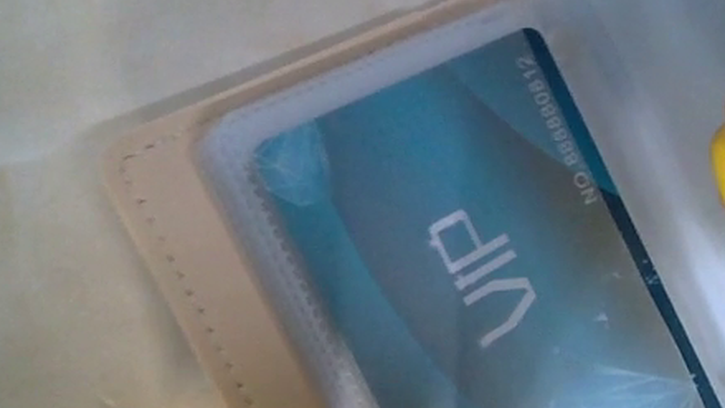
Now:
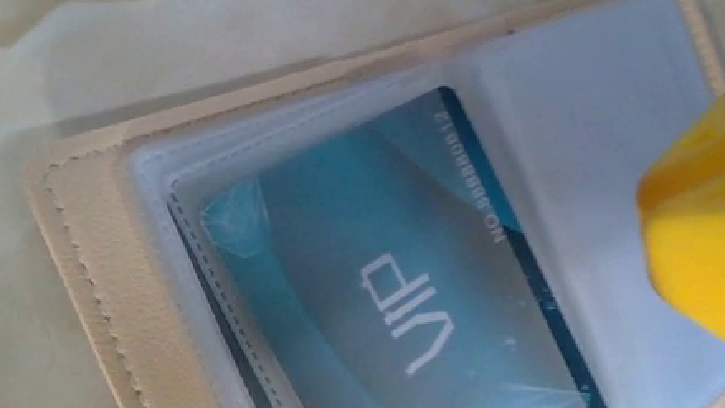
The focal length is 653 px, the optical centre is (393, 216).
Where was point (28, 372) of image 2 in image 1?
[170, 278]
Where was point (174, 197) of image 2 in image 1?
moved
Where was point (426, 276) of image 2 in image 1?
moved
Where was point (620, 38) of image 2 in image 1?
out of view
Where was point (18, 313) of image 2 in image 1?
[158, 220]
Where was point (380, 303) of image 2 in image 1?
moved
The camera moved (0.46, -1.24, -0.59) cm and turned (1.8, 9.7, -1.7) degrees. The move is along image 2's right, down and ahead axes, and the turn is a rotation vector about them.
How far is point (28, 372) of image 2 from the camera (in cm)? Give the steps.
In image 1: (170, 278)
Lens distortion: small
Corrected for the turn = (170, 278) rotated by (-1.8, -9.7, 1.7) degrees = (34, 296)
Disparity in y = 296 − 372 = -76 px
Pixels from centre = 296 − 216 = 80 px
Depth = (focal length × move down − pixels from centre × move ahead) / disparity = (653 × (-1.24) − 80 × (-0.59)) / (-76) = (-809.72 − (-47.2)) / (-76) = -762.52 / (-76) = 10.0 cm
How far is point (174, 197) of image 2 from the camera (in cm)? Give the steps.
In image 1: it moved, so can't triangulate
Depth by eye ≈ 10.6 cm
